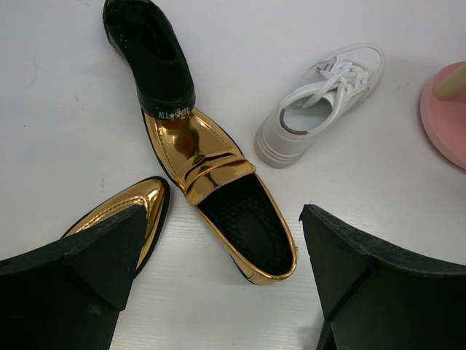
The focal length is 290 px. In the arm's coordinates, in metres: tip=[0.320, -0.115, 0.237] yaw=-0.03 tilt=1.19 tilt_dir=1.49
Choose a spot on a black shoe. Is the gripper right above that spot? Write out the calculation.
Black shoe: pixel (140, 33)
Spot straight below the gripper: (212, 244)
Offset right in the picture ≈ -0.086 m
Offset up in the picture ≈ 0.220 m
Picture right, in the arm's axes = (cos(yaw), sin(yaw)) = (cos(-0.03), sin(-0.03)) = (1.000, -0.030)
Picture up, in the arm's axes = (-sin(yaw), cos(yaw)) = (0.030, 1.000)
Move = offset right × picture right + offset up × picture up = -0.086 × (1.000, -0.030) + 0.220 × (0.030, 1.000) = (-0.079, 0.223) m
Goal = tip + move = (0.320, -0.115) + (-0.079, 0.223) = (0.241, 0.108) m
Distance to move = √((-0.079)² + 0.223²) = 0.237 m
Lined up (within 0.02 m)? 0.237 ≥ 0.02, so no
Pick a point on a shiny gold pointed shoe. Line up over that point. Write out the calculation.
Shiny gold pointed shoe: pixel (149, 193)
Spot straight below the gripper: (212, 244)
Offset right in the picture ≈ -0.074 m
Offset up in the picture ≈ 0.053 m
Picture right, in the arm's axes = (cos(yaw), sin(yaw)) = (cos(-0.03), sin(-0.03)) = (1.000, -0.030)
Picture up, in the arm's axes = (-sin(yaw), cos(yaw)) = (0.030, 1.000)
Move = offset right × picture right + offset up × picture up = -0.074 × (1.000, -0.030) + 0.053 × (0.030, 1.000) = (-0.072, 0.055) m
Goal = tip + move = (0.320, -0.115) + (-0.072, 0.055) = (0.248, -0.060) m
Distance to move = √((-0.072)² + 0.055²) = 0.091 m
Already lined up (within 0.02 m)? 0.091 ≥ 0.02, so no
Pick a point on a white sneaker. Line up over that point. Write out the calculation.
White sneaker: pixel (348, 73)
Spot straight below the gripper: (212, 244)
Offset right in the picture ≈ 0.161 m
Offset up in the picture ≈ 0.196 m
Picture right, in the arm's axes = (cos(yaw), sin(yaw)) = (cos(-0.03), sin(-0.03)) = (1.000, -0.030)
Picture up, in the arm's axes = (-sin(yaw), cos(yaw)) = (0.030, 1.000)
Move = offset right × picture right + offset up × picture up = 0.161 × (1.000, -0.030) + 0.196 × (0.030, 1.000) = (0.167, 0.191) m
Goal = tip + move = (0.320, -0.115) + (0.167, 0.191) = (0.487, 0.076) m
Distance to move = √(0.167² + 0.191²) = 0.254 m
Already lined up (within 0.02 m)? 0.254 ≥ 0.02, so no
